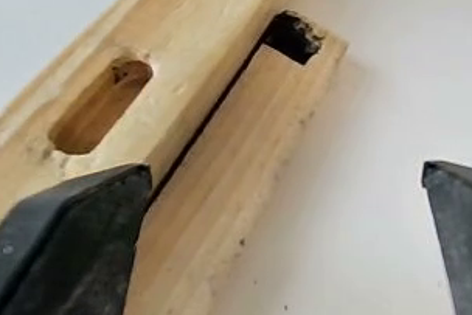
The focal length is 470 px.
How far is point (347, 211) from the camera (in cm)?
13.7
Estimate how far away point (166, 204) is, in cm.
11.5
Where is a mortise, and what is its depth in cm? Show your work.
Position in the image: (93, 112)
Edges: (62, 151), (136, 61)
Apparent size = √((136 − 62)² + (151 − 61)²) = 117 px
Physical size ≈ 3.0 cm
Distance = focal length × physical size / apparent size = 470 × 3.0 / 117 = 12.1 cm
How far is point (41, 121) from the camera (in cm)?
10.9
